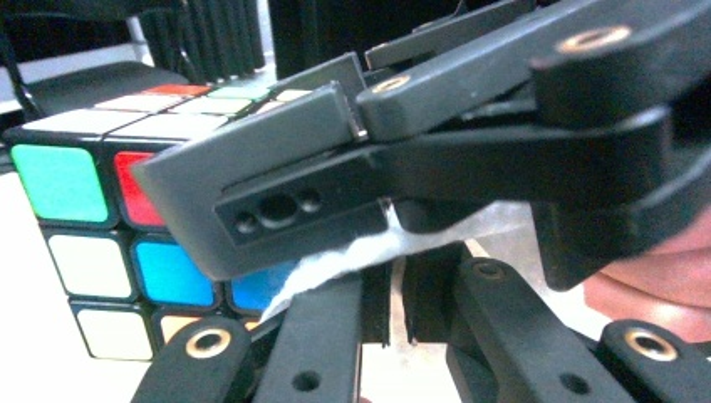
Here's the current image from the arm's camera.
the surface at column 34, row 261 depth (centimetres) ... 26
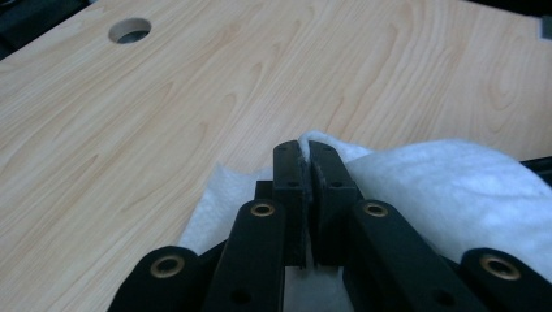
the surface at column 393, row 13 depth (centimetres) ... 34
